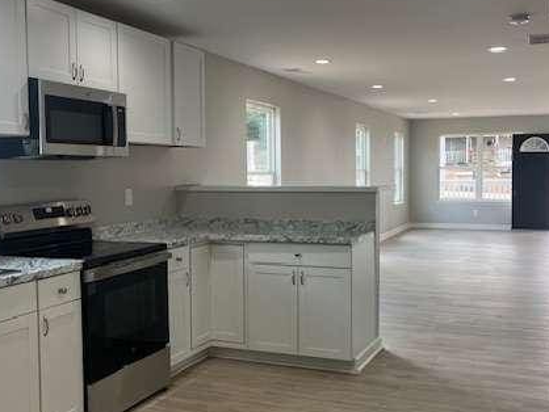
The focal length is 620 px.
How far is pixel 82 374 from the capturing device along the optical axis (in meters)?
3.28

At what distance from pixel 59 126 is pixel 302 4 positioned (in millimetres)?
1745

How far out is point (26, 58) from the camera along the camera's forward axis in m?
3.34

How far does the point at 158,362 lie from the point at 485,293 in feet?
13.4

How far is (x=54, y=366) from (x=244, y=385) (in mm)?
1335

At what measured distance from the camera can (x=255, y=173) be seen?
677 centimetres

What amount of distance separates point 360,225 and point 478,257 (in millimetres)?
5268

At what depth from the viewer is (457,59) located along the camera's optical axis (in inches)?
242

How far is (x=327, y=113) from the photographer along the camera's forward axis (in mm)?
8659

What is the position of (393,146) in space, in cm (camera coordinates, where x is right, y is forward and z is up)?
(239, 1246, 120)

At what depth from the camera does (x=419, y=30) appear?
15.9 feet

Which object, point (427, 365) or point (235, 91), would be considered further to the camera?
point (235, 91)

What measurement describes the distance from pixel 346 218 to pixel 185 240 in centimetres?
118

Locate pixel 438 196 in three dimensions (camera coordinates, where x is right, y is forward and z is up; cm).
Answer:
(364, 1372, 22)

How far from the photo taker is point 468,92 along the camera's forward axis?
349 inches

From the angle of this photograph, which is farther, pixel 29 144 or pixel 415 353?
pixel 415 353

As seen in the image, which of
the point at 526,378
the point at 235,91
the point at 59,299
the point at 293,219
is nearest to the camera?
the point at 59,299

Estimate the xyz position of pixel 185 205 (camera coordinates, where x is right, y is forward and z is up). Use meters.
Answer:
(-0.74, 5.24, 0.01)

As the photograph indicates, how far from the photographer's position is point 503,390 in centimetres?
382

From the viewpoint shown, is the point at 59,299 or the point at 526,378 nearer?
the point at 59,299

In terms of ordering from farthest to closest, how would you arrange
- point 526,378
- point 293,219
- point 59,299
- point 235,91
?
point 235,91, point 293,219, point 526,378, point 59,299

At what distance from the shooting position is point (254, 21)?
4.55 m

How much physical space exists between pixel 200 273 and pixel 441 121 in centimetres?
1028
